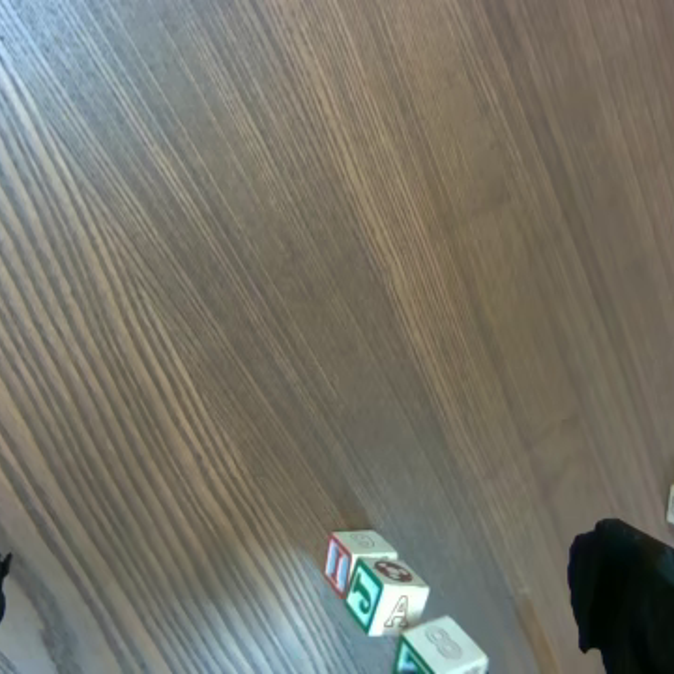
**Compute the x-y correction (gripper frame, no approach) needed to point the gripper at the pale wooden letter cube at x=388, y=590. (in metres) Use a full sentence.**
To line the gripper up with the pale wooden letter cube at x=388, y=590 in its own frame, it should move 0.048 metres to the right and 0.181 metres down.

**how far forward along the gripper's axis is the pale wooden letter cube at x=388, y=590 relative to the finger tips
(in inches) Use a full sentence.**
The axial distance from the jaws to the pale wooden letter cube at x=388, y=590 is 6.0 inches.

